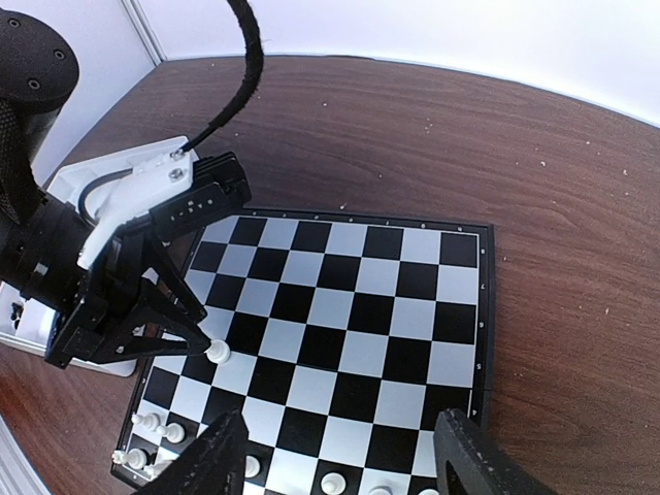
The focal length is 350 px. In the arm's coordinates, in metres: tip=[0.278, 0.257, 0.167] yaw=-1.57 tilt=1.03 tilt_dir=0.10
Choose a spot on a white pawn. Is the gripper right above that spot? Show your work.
White pawn: at (172, 432)
Going straight down, the gripper lands at: (378, 444)
Gap right in the picture ≈ -0.155 m
Gap up in the picture ≈ 0.002 m
Picture right, in the arm's axes = (cos(yaw), sin(yaw)) = (cos(-1.57), sin(-1.57)) = (0.001, -1.000)
Picture up, in the arm's axes = (-sin(yaw), cos(yaw)) = (1.000, 0.001)
Move = gap right · picture right + gap up · picture up = -0.155 · (0.001, -1.000) + 0.002 · (1.000, 0.001) = (0.002, 0.155) m
Goal = tip + move = (0.278, 0.257) + (0.002, 0.155) = (0.280, 0.412) m
Distance to move = √(0.002² + 0.155²) = 0.155 m
Lined up (within 0.02 m)? 0.155 ≥ 0.02, so no
